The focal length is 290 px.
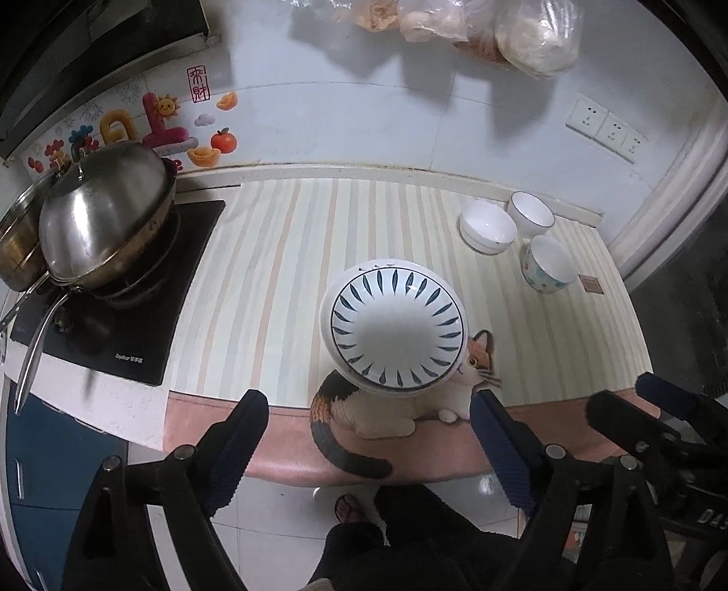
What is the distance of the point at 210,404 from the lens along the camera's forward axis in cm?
34.8

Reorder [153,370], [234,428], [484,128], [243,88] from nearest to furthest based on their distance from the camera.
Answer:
[234,428]
[153,370]
[243,88]
[484,128]

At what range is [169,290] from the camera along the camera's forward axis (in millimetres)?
438

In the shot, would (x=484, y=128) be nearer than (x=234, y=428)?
No

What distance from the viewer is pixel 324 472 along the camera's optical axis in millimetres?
317

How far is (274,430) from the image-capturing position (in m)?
0.340

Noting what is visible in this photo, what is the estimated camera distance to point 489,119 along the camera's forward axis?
465 mm

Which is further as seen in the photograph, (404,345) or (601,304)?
(601,304)

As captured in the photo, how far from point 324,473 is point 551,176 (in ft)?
2.533

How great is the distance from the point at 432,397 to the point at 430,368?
1.84 inches

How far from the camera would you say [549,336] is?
1.462 ft

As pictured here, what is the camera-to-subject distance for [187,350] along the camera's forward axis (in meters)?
0.387

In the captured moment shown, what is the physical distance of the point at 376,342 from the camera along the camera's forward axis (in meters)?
0.399

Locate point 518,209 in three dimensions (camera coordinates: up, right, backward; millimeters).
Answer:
(185, 322, -526)

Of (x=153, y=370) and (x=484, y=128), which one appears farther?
(x=484, y=128)

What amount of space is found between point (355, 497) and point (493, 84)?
4.320ft

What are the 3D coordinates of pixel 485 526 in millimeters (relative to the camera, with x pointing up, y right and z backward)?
(-962, 509, -840)

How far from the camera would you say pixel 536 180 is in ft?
1.897

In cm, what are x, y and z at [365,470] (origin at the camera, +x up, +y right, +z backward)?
(-22.4, 0.2, -32.2)

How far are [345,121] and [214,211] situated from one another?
32.9cm

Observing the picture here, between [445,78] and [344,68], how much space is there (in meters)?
0.181

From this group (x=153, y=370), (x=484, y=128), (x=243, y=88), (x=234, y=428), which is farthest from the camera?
(x=484, y=128)
